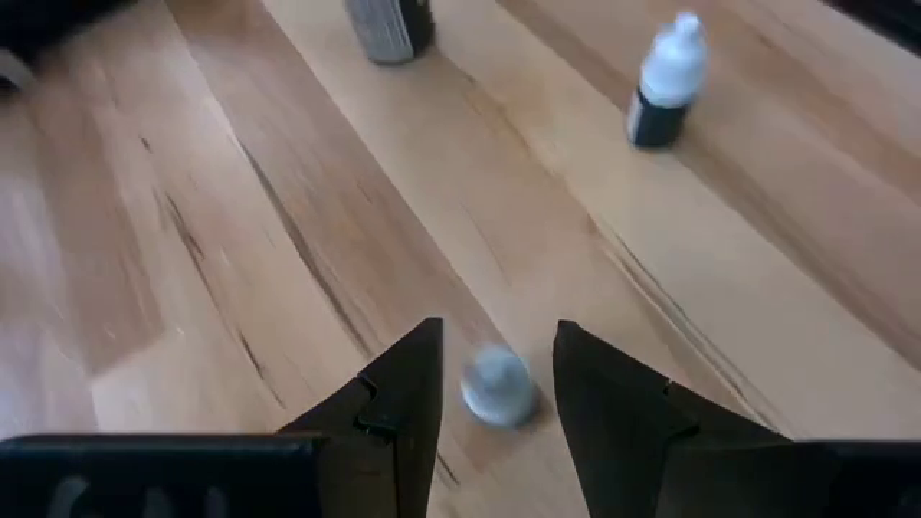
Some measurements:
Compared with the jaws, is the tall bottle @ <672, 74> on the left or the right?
right
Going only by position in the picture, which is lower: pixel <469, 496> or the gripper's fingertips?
pixel <469, 496>
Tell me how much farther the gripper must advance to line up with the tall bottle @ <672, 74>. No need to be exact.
~2 inches
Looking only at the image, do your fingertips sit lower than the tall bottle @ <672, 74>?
yes
